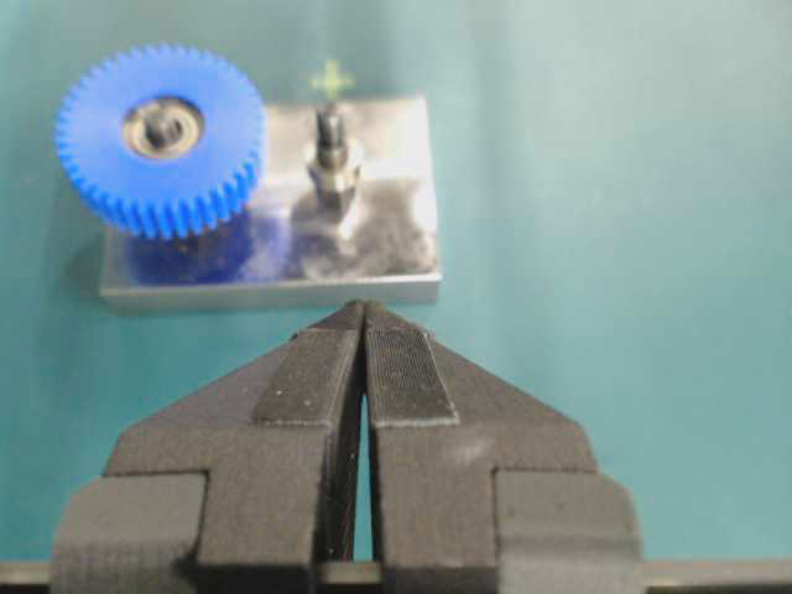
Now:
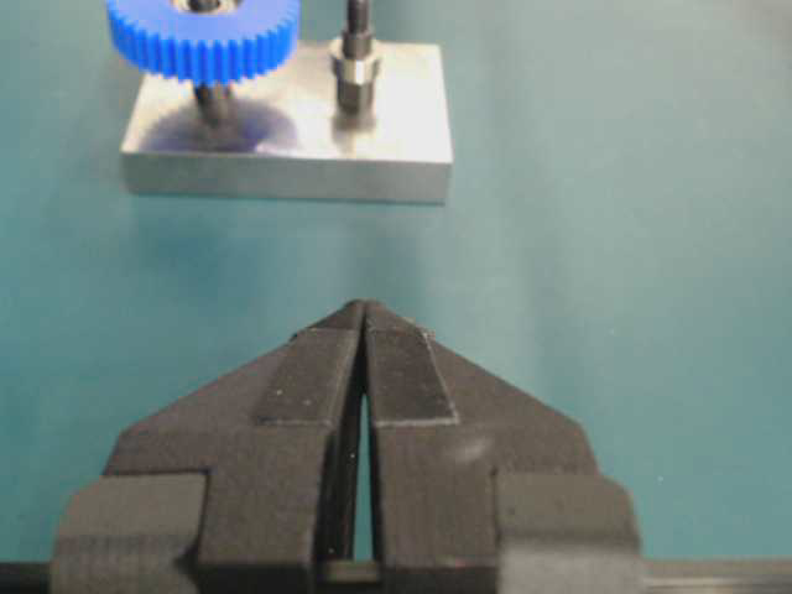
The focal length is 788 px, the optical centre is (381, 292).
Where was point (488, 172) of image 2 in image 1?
[482, 256]
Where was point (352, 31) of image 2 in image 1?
[326, 149]
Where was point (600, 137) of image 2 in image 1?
[601, 194]
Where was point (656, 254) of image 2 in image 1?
[654, 354]
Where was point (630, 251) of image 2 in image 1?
[627, 353]
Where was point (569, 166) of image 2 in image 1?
[568, 239]
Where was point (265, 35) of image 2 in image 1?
[233, 181]
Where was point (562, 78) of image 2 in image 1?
[562, 109]
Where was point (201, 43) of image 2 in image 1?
[166, 205]
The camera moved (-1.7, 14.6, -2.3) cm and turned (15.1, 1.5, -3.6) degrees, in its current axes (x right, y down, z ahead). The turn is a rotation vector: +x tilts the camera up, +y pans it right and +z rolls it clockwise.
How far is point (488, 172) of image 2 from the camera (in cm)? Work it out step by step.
In image 1: (482, 256)
Lens distortion: small
Corrected for the turn = (482, 256) rotated by (-15.1, -1.5, 3.6) degrees = (459, 472)
Parallax in y = 472 - 172 = 300 px
Pixels from centre = 472 - 292 = 180 px
Depth = (focal length * move down - pixels from centre * move ahead) / parallax = (788 * 14.6 - 180 * (-2.3)) / 300 = (11504.8 - (-414)) / 300 = 11918.8 / 300 = 39.7 cm
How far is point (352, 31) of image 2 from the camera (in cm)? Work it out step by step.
In image 1: (326, 149)
Lens distortion: small
Corrected for the turn = (326, 149) rotated by (-15.1, -1.5, 3.6) degrees = (308, 354)
Parallax in y = 354 - 31 = 323 px
Pixels from centre = 354 - 292 = 62 px
Depth = (focal length * move down - pixels from centre * move ahead) / parallax = (788 * 14.6 - 62 * (-2.3)) / 323 = (11504.8 - (-142.6)) / 323 = 11647.4 / 323 = 36.1 cm
